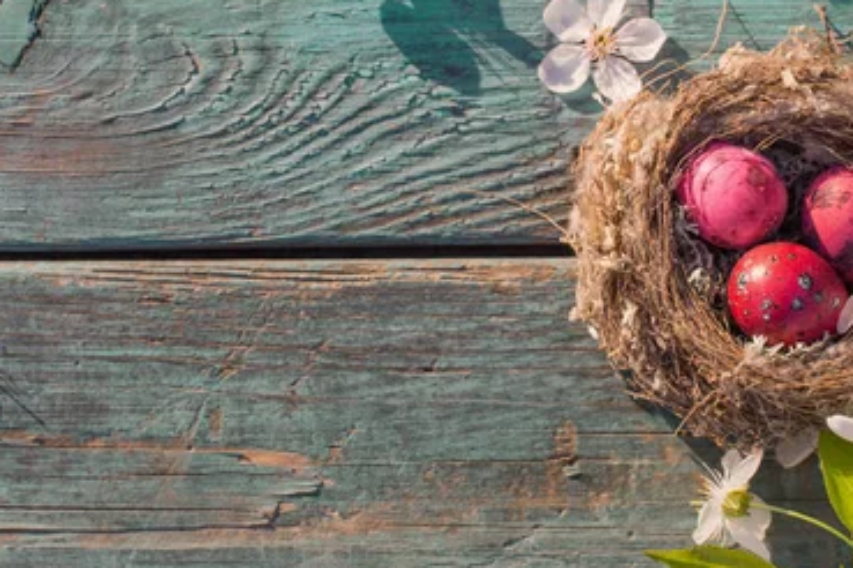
How far is the bird nest located at (690,275) from where the picture was taken, in centimeters? Answer in a sentence.
It's about 56.8 cm away.
What's the depth to the speckled red egg located at (784,294), in centimeters? Tell me briefly.
Depth: 55.1 cm.
Give me the range from the camera to the pink easter egg located at (849,222). [centimeters] Tell me briefly.
Maybe 56.0 cm.
Report the depth value at pixel (142,437). [centimeters] Answer in a sentence.
Pixel (142,437) sits about 58.7 cm away.
Where along the depth axis is pixel (657,213), counting from the camera, in centimeters? Tell me briefly.
55.7 cm or so.
